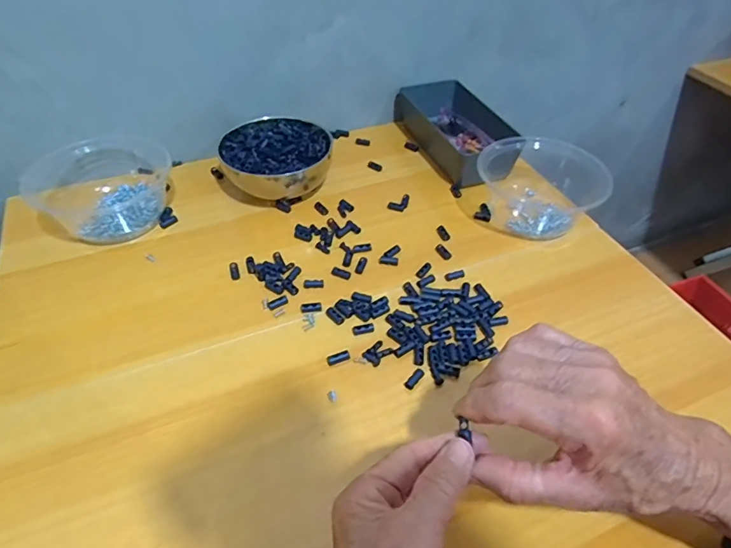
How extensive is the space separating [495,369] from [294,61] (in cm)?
46.2

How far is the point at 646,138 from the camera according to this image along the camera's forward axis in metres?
0.991

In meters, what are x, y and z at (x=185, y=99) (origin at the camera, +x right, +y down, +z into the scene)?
(-0.205, -0.199, 0.557)

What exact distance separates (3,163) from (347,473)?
0.500 m

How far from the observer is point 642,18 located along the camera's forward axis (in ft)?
2.516

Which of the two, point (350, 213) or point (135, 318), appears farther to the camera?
point (350, 213)

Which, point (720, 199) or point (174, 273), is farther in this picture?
point (720, 199)

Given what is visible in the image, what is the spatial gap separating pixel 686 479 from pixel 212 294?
1.269 feet

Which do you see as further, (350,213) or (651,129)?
(651,129)

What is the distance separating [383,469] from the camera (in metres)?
0.265

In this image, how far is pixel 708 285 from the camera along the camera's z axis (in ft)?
2.803

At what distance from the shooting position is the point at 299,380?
39.1 centimetres

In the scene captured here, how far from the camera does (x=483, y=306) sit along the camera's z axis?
1.442 ft

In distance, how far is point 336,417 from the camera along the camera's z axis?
0.368 metres

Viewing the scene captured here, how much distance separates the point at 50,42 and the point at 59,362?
0.306m

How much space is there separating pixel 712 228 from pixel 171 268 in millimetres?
1419

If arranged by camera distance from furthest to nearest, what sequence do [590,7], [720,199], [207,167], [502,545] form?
[720,199], [590,7], [207,167], [502,545]

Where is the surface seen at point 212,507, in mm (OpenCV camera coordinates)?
(-101, 155, 323)

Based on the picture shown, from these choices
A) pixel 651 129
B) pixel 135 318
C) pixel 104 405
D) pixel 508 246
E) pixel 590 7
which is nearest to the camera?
pixel 104 405

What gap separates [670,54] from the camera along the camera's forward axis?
843 mm

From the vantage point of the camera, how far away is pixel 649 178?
3.550 feet

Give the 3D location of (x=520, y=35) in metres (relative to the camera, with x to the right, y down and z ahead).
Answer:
(0.219, -0.337, 0.670)

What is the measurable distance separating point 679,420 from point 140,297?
1.434 ft
